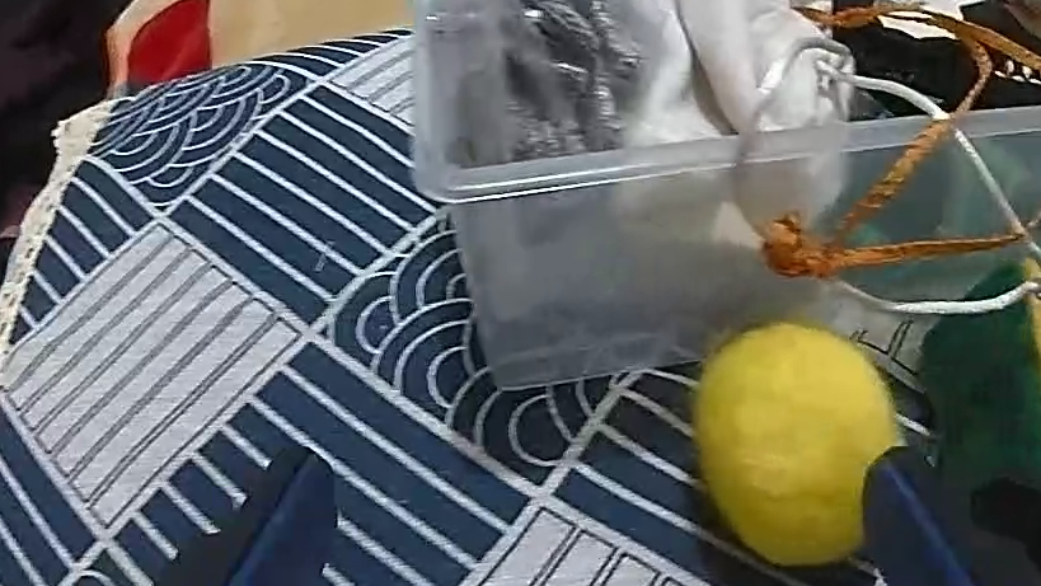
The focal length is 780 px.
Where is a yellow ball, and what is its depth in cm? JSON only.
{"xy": [792, 413], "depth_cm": 13.1}
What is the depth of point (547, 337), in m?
0.166
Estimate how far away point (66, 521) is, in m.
0.146
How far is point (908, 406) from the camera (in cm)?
17.9
